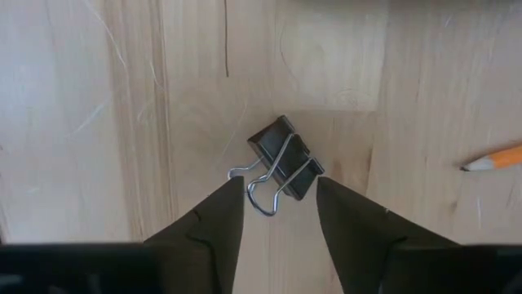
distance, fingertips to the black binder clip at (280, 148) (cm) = 2
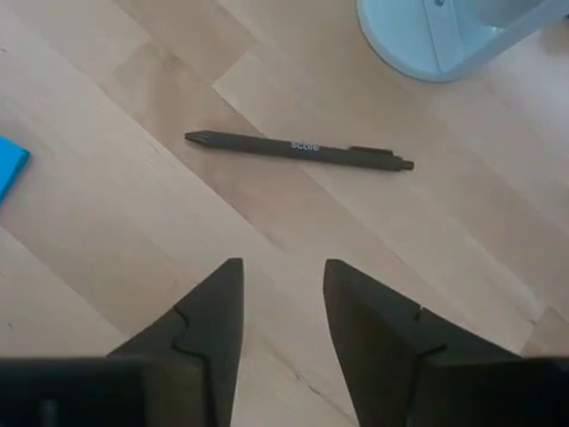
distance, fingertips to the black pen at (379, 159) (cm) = 16
